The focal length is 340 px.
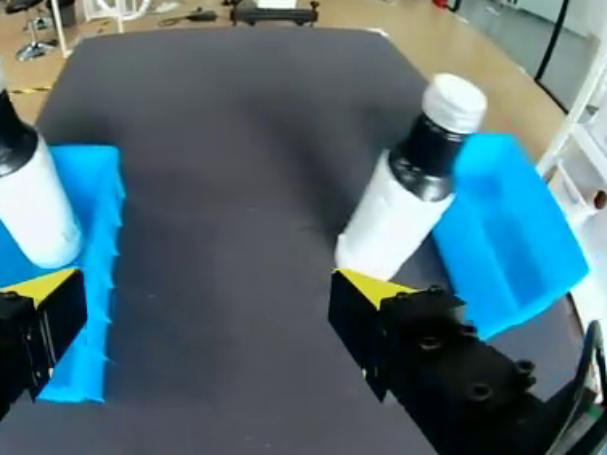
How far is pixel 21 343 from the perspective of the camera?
0.056 m

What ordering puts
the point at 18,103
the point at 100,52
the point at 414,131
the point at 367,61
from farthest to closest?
the point at 18,103 > the point at 367,61 > the point at 100,52 > the point at 414,131

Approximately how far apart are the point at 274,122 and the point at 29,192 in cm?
32.5

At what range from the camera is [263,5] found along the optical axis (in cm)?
209.5

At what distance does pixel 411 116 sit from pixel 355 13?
288.6cm

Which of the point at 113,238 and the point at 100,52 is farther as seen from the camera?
the point at 100,52

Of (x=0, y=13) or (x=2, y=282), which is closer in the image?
(x=2, y=282)

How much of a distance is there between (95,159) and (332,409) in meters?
0.304

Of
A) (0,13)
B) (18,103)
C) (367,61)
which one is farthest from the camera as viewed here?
(0,13)

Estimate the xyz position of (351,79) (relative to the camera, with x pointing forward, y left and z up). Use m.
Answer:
(0.539, -0.091, 0.245)

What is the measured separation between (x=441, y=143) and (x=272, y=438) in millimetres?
243

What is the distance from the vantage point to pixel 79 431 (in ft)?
0.638

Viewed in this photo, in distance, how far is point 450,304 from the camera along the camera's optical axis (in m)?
0.083

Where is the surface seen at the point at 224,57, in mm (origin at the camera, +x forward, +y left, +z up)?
(518, 128, 291)

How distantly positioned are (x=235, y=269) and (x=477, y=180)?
0.346 m

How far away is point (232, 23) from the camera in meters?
2.210

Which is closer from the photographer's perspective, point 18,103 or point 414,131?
point 414,131

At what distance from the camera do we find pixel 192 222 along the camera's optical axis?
13.00 inches

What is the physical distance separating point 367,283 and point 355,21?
3.121m

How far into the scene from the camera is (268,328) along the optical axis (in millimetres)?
287

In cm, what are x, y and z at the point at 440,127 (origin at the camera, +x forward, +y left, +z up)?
(19.5, -8.8, 5.7)

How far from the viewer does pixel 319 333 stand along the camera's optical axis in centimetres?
29.3

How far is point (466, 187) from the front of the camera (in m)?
0.424
